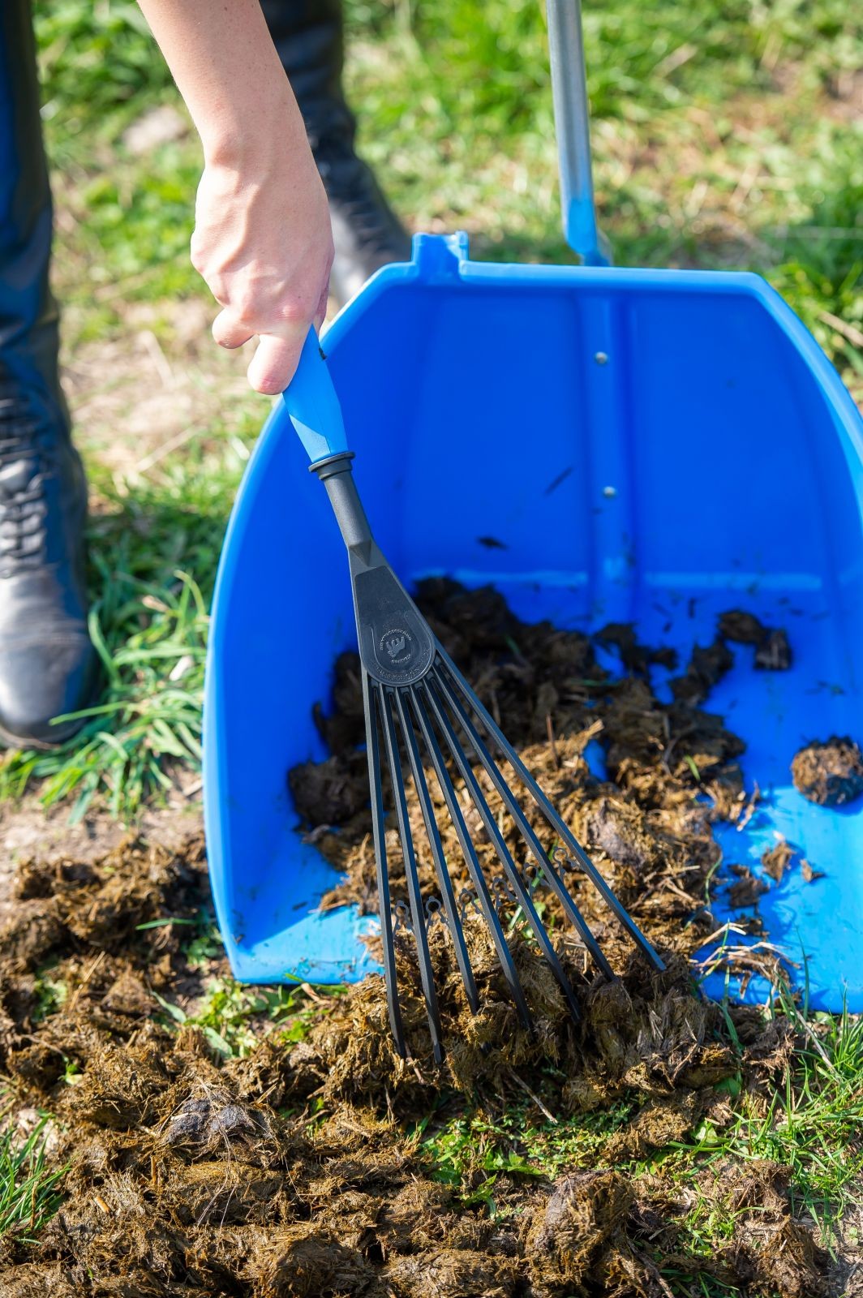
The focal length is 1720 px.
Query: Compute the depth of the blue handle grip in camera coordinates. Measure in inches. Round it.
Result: 35 inches
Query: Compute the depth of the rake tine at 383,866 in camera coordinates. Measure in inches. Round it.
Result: 34 inches
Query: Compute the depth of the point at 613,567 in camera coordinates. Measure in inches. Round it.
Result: 45 inches
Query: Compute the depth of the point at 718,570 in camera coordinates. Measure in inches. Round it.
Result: 44 inches
